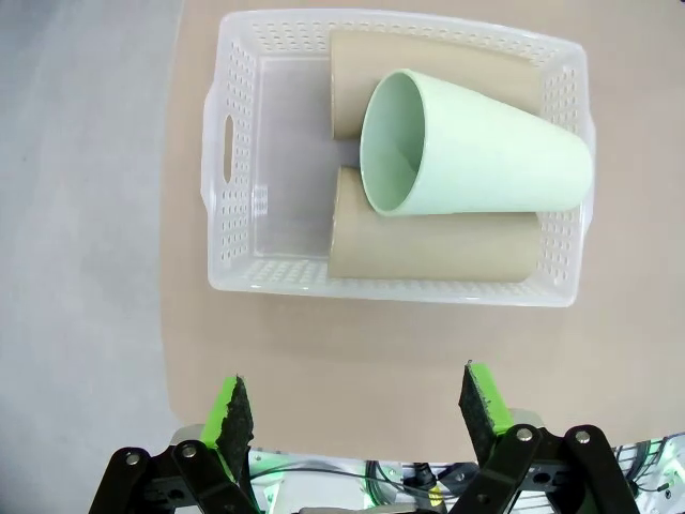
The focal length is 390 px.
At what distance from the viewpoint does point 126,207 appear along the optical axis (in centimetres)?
116.1

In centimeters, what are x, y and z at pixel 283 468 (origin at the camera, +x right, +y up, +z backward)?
(-9.2, -32.1, -54.4)

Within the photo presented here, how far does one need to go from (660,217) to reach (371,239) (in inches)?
13.30

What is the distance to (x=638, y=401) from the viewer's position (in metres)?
0.363

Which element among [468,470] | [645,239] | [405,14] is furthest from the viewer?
[468,470]

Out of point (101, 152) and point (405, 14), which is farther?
point (101, 152)

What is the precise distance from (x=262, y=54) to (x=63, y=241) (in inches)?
52.23

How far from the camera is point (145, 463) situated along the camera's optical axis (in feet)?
0.276

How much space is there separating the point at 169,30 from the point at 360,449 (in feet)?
4.327

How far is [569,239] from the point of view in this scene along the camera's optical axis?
27.5cm

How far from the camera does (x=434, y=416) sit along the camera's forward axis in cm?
37.4

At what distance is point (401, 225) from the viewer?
0.254 meters

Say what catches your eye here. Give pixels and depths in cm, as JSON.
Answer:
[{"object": "white lattice basket", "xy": [243, 160], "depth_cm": 31.5}, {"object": "mint green cup", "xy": [482, 160], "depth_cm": 19.4}]

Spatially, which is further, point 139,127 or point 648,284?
point 139,127

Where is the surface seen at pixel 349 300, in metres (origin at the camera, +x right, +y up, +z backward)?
(0.007, -0.035, -0.355)

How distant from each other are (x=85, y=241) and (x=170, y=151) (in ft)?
3.780

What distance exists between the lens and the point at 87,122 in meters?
1.111

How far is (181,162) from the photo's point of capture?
0.337 m
